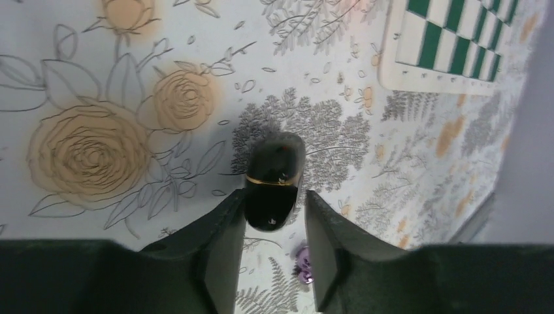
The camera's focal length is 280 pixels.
Distance from the fingertips to the glossy black oval charging case at pixel [277, 158]: 2.8 centimetres.
